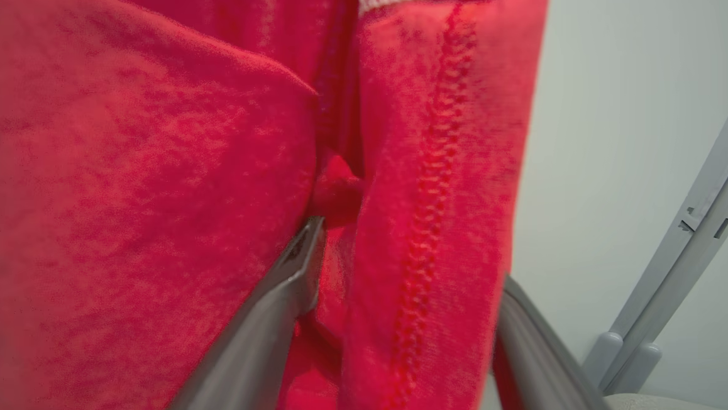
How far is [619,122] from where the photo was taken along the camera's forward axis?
450 millimetres

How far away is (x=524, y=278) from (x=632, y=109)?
336 millimetres

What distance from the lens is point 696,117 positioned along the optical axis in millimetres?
410

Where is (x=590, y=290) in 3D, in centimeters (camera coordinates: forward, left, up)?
(54.6, -41.4, -15.8)

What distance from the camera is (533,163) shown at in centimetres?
51.7

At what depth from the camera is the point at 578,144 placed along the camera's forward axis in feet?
1.579

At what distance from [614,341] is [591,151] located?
1.181ft

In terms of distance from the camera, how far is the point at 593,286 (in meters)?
0.541

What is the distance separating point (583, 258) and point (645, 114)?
0.829 feet

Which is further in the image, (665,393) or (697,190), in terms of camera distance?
(665,393)

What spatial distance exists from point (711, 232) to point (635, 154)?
0.175 meters

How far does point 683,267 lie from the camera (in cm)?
47.8

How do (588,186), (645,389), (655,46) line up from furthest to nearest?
(645,389), (588,186), (655,46)

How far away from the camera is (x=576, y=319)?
0.572m

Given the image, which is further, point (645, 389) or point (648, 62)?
point (645, 389)

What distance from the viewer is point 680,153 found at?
43.1 cm

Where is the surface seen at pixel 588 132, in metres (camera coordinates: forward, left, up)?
(0.471, -0.357, 0.115)

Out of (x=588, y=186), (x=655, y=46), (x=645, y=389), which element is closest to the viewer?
(x=655, y=46)

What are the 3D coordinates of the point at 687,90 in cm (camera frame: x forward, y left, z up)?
(40.4, -46.4, 16.4)

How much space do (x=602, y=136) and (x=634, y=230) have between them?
0.170 meters

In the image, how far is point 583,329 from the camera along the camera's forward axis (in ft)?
1.879

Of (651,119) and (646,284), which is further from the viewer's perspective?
(646,284)

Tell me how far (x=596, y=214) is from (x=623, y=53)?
0.252 metres
